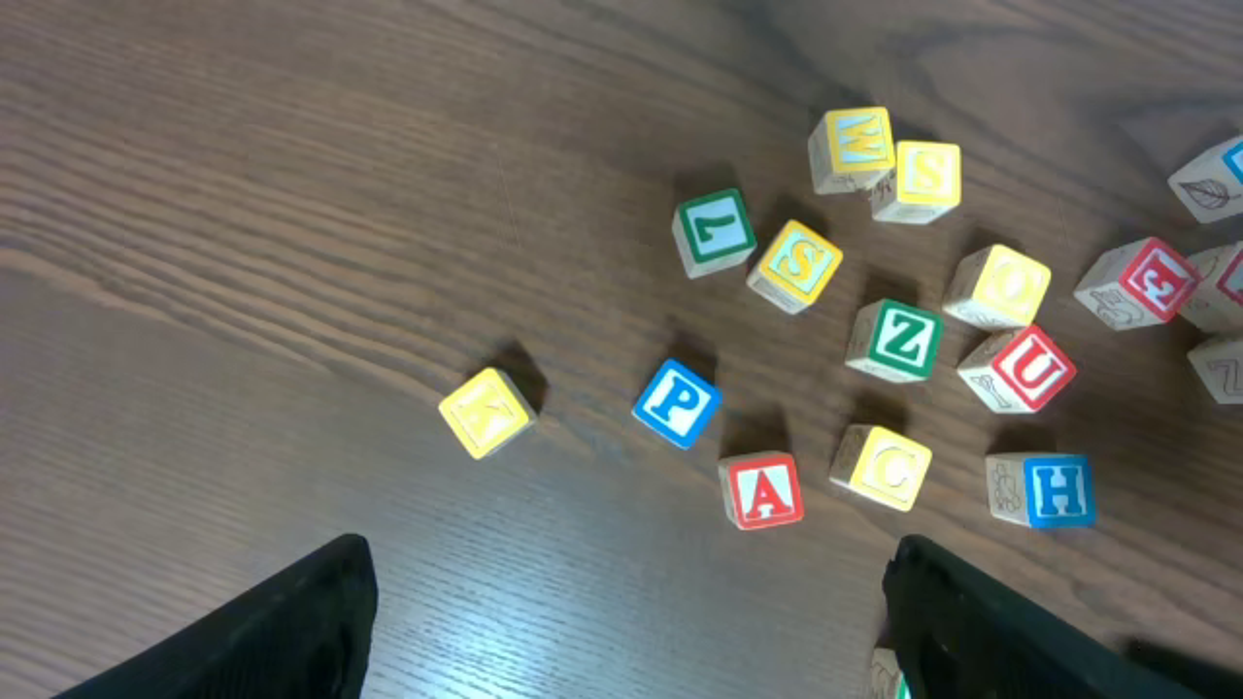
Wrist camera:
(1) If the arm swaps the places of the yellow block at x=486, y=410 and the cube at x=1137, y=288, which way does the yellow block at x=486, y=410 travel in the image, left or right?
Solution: right
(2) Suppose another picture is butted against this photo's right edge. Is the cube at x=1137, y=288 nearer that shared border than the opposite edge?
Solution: yes
